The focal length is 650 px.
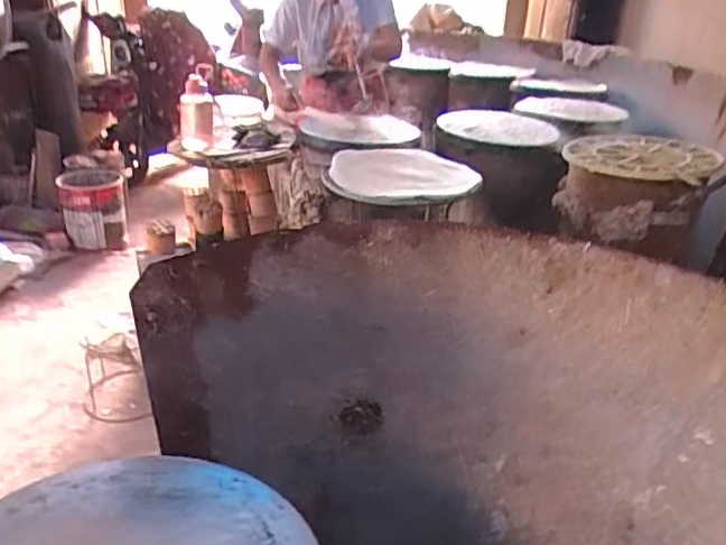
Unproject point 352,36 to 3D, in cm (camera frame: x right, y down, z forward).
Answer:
(-3.5, -75.5, 210.6)

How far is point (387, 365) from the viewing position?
1.044 metres

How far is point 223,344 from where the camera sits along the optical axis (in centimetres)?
94.8

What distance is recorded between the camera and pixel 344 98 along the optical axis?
2125 mm

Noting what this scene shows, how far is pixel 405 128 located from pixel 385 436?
1.132 metres

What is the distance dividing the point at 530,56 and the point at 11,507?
2.580 m

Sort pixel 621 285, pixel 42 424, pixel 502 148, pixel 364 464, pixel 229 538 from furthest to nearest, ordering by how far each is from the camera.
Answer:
1. pixel 42 424
2. pixel 502 148
3. pixel 364 464
4. pixel 621 285
5. pixel 229 538

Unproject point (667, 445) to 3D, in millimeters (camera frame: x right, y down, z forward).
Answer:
(403, 230, 874)

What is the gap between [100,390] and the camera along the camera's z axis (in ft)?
7.247

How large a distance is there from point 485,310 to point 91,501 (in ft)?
1.893

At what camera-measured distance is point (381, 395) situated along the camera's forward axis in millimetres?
1083

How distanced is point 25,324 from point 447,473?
201.7 cm

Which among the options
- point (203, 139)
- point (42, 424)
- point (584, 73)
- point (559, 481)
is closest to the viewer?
point (559, 481)

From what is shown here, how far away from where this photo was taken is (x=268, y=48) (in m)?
2.173

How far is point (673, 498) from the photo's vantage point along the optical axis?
35.05 inches

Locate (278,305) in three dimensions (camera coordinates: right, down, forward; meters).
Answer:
(-0.125, 0.049, 0.960)

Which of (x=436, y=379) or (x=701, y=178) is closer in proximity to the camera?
(x=436, y=379)

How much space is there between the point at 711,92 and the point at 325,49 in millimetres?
1202

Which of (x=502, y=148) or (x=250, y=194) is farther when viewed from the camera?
(x=250, y=194)

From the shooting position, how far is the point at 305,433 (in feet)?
3.628

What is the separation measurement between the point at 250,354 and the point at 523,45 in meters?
2.194

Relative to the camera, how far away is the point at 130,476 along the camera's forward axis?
2.255 feet

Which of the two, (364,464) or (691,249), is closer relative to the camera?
(364,464)
